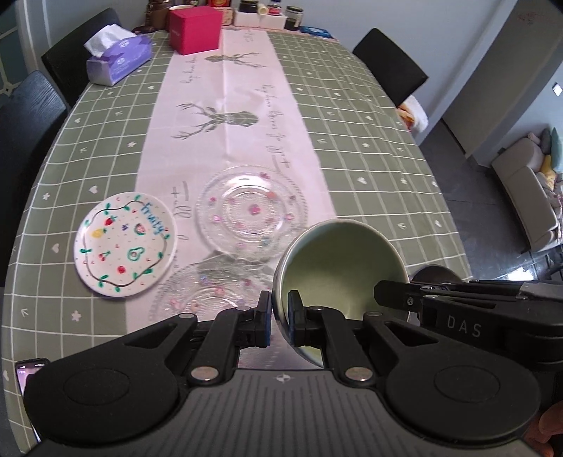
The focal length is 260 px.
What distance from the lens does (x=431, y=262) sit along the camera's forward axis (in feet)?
1.284

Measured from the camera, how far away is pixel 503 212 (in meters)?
1.802

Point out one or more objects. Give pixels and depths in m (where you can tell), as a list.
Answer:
- white fruit-painted plate (123, 243): 0.291 m
- purple tissue box (117, 59): 0.402 m
- red box (194, 29): 0.492 m
- clear glass plate (251, 211)
- phone (26, 369)

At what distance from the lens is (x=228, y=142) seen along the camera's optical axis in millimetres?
414

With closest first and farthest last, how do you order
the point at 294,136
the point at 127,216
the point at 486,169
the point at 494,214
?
1. the point at 127,216
2. the point at 294,136
3. the point at 494,214
4. the point at 486,169

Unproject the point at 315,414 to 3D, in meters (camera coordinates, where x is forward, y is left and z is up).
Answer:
(0.046, -0.007, -0.038)

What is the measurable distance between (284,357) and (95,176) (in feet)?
1.242

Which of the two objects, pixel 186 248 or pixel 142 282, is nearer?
pixel 142 282

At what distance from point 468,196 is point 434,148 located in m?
0.517

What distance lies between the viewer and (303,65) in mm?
622

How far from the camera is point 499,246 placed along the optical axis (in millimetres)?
1574

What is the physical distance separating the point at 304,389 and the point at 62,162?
0.504m

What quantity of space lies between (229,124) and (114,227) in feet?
0.876

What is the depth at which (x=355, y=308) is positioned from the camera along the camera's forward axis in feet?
0.620

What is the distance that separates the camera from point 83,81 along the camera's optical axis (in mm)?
430

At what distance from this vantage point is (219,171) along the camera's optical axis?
382 mm

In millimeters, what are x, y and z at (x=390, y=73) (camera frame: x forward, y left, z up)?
(638, -329, 492)
